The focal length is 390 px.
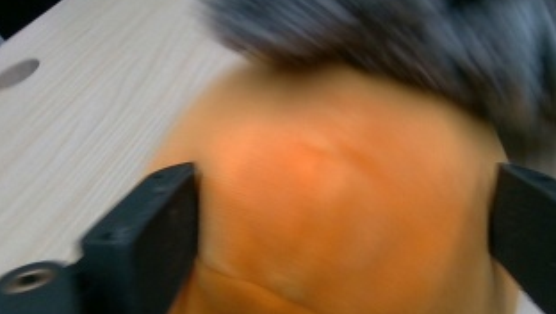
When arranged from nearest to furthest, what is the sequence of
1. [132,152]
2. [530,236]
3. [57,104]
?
[530,236] → [132,152] → [57,104]

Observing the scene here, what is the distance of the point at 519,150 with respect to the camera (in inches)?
7.23

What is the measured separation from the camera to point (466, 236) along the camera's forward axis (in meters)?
0.083

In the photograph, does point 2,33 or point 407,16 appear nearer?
point 407,16

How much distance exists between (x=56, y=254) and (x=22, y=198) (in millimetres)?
67

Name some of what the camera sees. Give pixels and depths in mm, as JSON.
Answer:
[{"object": "ball", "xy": [334, 213], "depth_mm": 79}]

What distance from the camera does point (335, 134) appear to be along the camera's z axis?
3.29 inches

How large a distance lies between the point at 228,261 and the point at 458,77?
0.225ft

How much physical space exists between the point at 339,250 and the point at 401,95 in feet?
0.128

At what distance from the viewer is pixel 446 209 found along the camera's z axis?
0.082 metres

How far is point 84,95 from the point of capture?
33.9 cm

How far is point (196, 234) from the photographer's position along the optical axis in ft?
0.286

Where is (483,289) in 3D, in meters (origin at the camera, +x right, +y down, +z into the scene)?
(0.048, 0.031, 0.086)

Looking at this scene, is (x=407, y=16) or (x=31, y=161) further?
(x=31, y=161)

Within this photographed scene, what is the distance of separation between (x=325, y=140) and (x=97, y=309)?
0.170 feet

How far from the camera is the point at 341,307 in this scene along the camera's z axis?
0.076 meters

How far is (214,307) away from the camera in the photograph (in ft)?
0.268

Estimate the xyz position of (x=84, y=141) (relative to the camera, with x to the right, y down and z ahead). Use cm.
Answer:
(-14.0, -1.1, 29.3)
